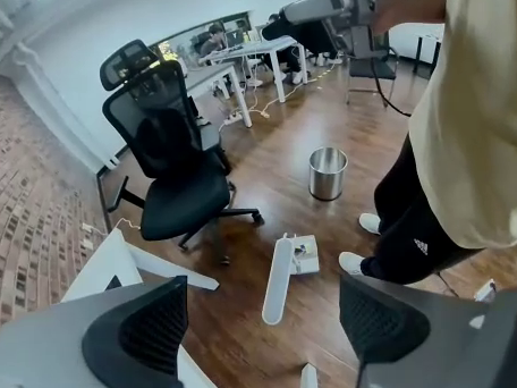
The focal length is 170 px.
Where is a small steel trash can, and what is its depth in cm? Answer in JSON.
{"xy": [329, 162], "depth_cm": 114.9}
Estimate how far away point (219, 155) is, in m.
0.810
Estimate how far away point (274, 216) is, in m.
1.200
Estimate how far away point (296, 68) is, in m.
2.274
